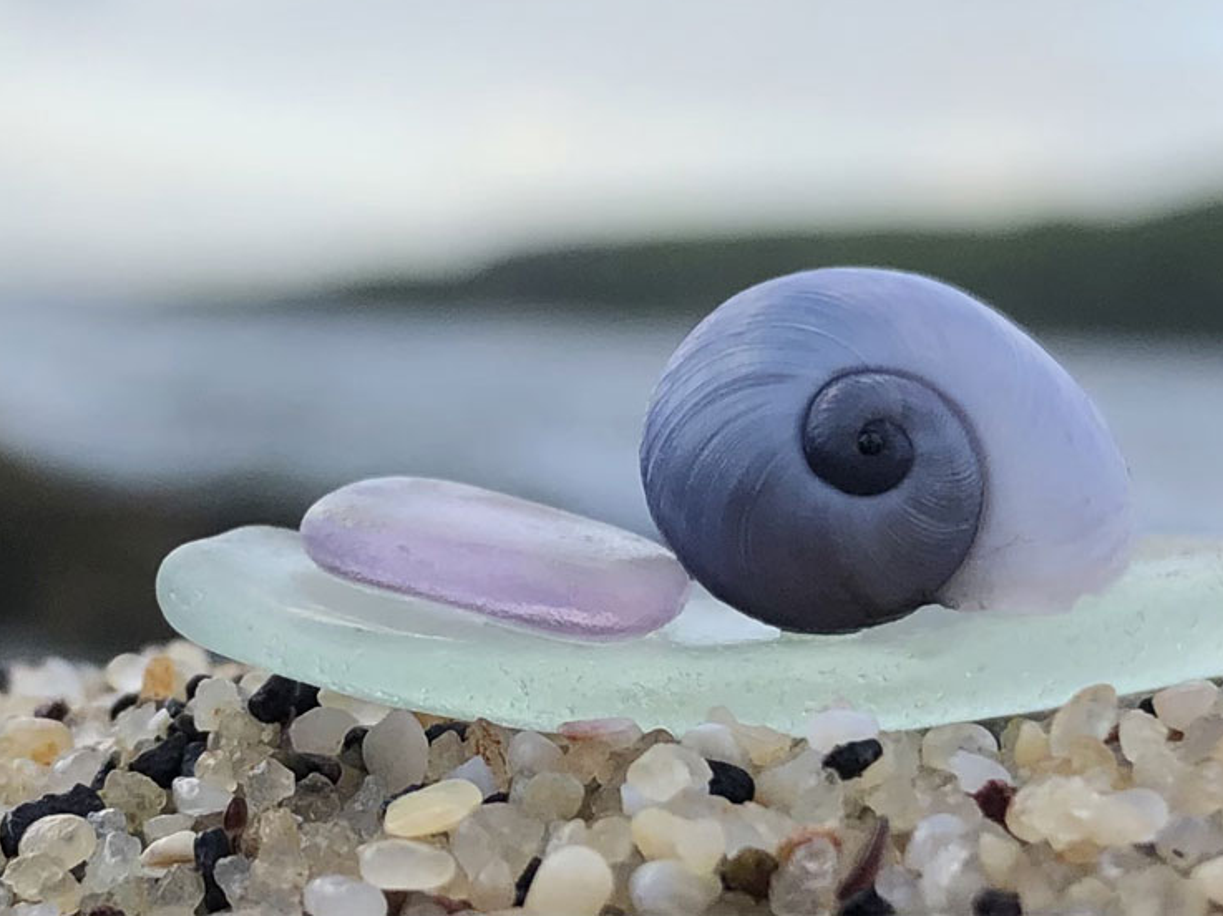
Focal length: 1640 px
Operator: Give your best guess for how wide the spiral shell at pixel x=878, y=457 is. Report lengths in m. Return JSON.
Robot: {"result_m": 0.011}
